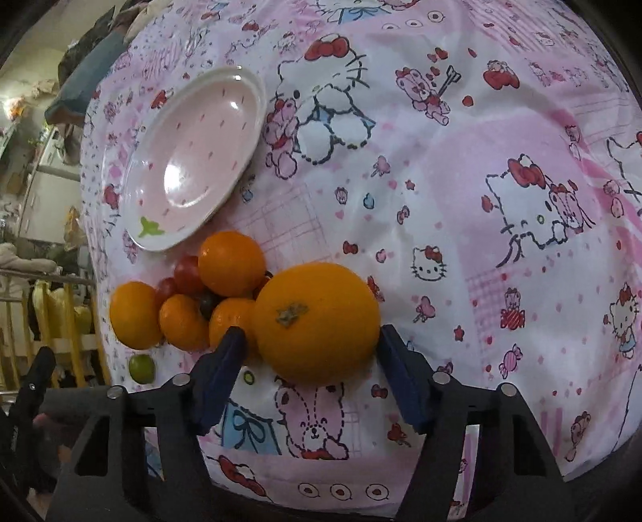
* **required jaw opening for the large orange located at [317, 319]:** 6cm
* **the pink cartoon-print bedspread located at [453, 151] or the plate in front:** the pink cartoon-print bedspread
